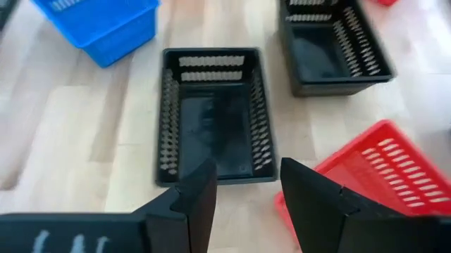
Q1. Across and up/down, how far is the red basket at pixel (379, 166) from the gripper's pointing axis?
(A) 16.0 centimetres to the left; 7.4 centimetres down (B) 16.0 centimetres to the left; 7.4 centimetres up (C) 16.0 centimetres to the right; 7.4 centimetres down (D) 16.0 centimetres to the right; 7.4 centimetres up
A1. (C) 16.0 centimetres to the right; 7.4 centimetres down

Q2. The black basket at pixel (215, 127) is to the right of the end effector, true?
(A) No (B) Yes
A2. (A) No

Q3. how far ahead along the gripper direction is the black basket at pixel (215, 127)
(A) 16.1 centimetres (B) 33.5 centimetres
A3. (A) 16.1 centimetres

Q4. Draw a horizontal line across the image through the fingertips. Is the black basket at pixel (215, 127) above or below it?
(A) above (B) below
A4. (A) above

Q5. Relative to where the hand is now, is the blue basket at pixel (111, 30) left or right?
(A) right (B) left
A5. (B) left

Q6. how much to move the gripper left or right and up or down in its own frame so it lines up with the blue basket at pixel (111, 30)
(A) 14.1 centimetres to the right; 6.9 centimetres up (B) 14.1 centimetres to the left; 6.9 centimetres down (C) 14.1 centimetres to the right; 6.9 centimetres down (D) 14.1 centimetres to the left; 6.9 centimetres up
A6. (D) 14.1 centimetres to the left; 6.9 centimetres up

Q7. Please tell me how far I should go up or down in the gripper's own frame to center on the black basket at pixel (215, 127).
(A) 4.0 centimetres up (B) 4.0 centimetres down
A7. (B) 4.0 centimetres down

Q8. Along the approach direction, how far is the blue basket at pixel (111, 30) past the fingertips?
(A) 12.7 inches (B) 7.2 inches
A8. (B) 7.2 inches

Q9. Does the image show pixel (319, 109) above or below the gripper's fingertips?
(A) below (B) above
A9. (B) above

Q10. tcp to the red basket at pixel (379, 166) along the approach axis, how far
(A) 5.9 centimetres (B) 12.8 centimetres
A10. (B) 12.8 centimetres

